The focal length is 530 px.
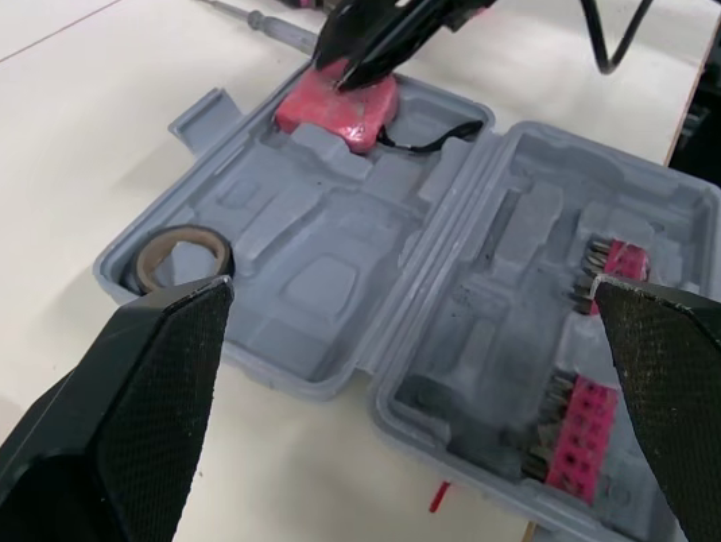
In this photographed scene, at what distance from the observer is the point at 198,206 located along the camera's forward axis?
0.26 metres

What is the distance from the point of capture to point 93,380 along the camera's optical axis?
0.06 m

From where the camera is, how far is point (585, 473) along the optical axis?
6.99 inches

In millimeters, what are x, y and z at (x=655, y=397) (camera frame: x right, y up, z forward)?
(47, -20, 82)

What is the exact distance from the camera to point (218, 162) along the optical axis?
0.27 metres

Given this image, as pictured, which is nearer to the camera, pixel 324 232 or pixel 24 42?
pixel 324 232

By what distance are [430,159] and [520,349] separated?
118mm

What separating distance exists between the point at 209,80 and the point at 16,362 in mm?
209

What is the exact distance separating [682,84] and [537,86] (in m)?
0.11

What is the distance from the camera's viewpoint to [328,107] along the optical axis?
0.29 meters

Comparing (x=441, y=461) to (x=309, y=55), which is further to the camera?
(x=309, y=55)

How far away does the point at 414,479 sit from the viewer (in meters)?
0.19

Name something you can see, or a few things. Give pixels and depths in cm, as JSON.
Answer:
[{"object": "tape measure", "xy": [340, 111], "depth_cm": 28.8}]

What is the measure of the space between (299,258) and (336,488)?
0.10 metres

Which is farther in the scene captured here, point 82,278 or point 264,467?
point 82,278

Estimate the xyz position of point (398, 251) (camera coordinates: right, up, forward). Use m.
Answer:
(0.017, 0.009, 0.244)

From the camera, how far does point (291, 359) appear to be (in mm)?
209

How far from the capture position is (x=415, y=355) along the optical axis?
212 millimetres
